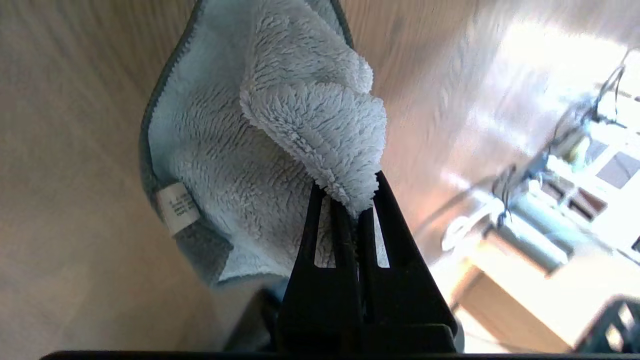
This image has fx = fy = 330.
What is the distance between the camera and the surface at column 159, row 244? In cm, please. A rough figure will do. 30cm
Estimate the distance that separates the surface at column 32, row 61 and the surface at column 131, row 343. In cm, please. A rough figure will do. 32cm
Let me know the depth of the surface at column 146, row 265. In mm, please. 307mm
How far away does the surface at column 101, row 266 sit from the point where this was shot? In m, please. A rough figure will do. 0.27m
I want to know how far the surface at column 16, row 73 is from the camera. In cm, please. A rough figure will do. 17cm
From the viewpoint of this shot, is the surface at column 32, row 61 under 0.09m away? No
